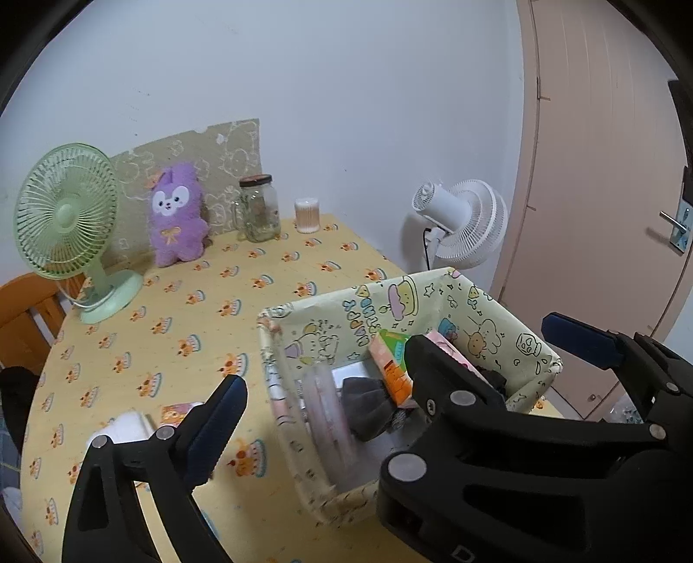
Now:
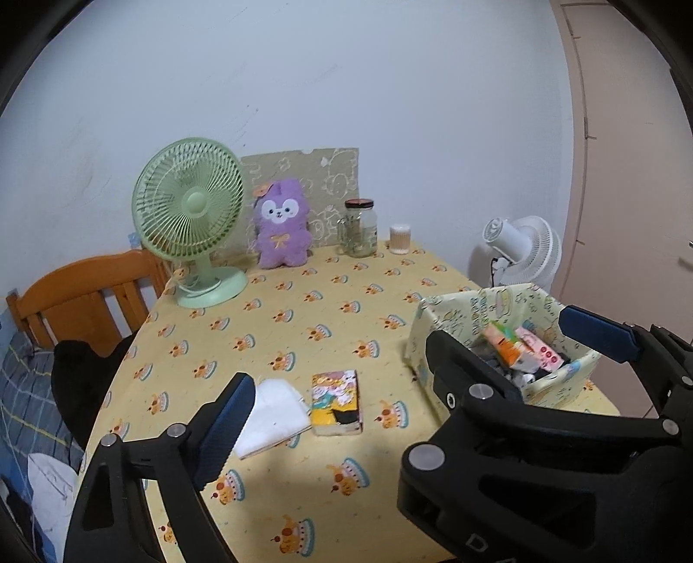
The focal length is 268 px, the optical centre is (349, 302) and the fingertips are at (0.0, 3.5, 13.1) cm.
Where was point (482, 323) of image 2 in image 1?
[371, 331]
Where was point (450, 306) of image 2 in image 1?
[308, 316]
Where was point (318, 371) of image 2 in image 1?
[169, 402]
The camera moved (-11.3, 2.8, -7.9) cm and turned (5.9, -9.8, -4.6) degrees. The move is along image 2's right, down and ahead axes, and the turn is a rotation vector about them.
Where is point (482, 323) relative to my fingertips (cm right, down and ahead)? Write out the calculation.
Match in image 1: (371, 331)
Lens distortion: too large to triangulate
Estimated depth ≈ 31.5 cm
Right of the camera ≈ 17.2 cm
Down from the camera ≈ 2.6 cm
From the fingertips = (right, down, depth) − fingertips = (17.2, 2.6, 31.5) − (0.0, 3.5, 13.1) = (17.2, -0.9, 18.4) cm
If I closed now, would that point be between the fingertips? no
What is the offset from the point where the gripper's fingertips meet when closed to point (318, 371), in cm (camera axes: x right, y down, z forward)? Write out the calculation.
Match in image 1: (169, 402)
Lens distortion: too large to triangulate
Estimated depth ≈ 33.2 cm
Right of the camera ≈ -3.9 cm
Down from the camera ≈ 8.8 cm
From the fingertips = (right, down, depth) − fingertips = (-3.9, 8.8, 33.2) − (0.0, 3.5, 13.1) = (-3.9, 5.3, 20.1) cm
If I closed now, would that point be between the fingertips? no
